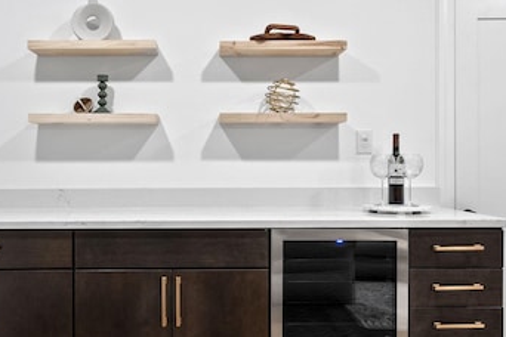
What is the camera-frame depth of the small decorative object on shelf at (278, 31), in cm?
281.1
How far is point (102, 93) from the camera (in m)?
2.822
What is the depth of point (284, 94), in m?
2.818
